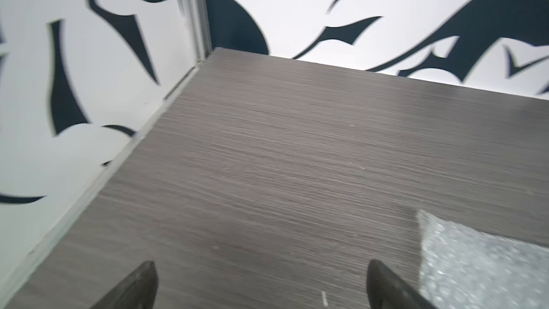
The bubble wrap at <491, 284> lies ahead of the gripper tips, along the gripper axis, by 5.3cm.
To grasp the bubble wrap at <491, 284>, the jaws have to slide right.
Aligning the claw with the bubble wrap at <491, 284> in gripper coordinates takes 20.1cm to the right and 8.6cm down.
